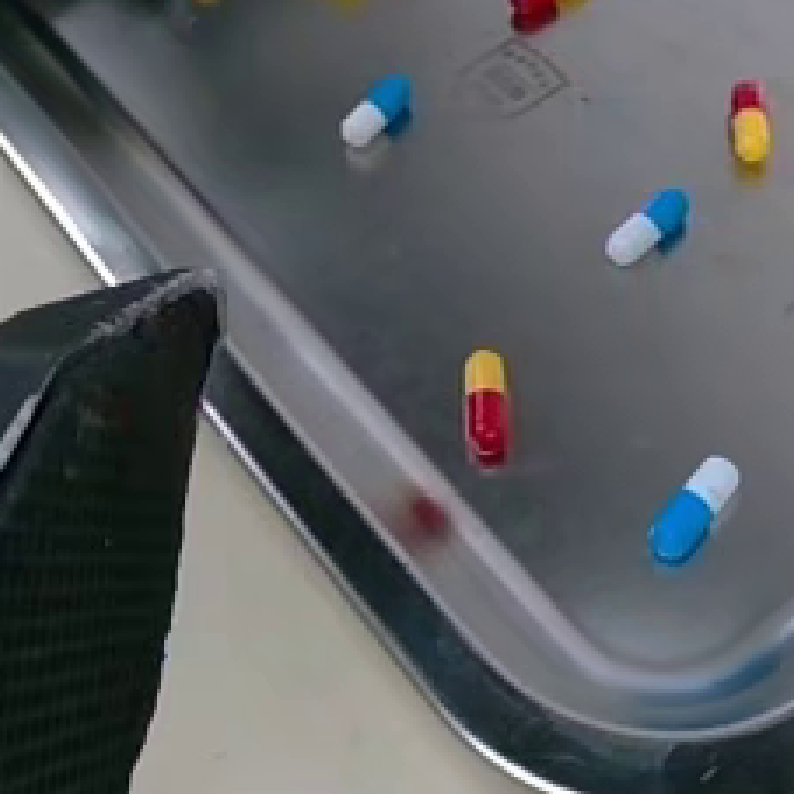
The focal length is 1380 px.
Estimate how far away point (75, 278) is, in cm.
27.3
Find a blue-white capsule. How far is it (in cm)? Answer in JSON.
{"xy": [690, 512], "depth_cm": 23.6}
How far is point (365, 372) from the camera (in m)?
0.26
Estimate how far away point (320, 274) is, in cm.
27.6
